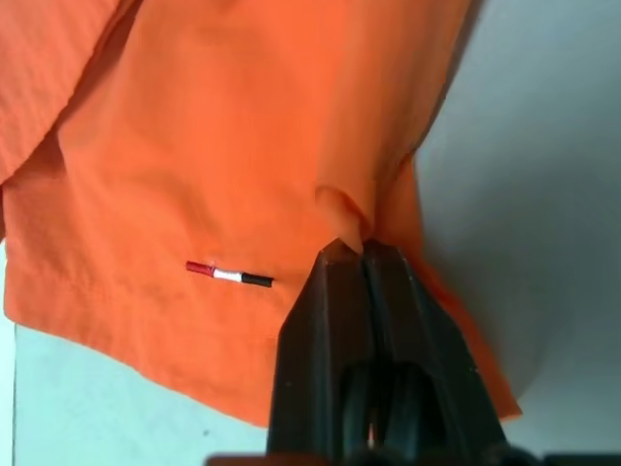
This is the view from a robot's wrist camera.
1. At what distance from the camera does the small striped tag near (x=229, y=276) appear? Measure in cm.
about 12.4 cm
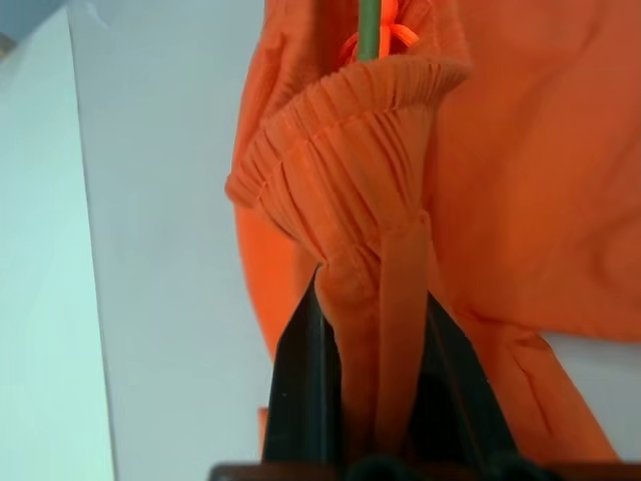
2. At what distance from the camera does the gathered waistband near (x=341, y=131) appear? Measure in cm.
about 6.1 cm
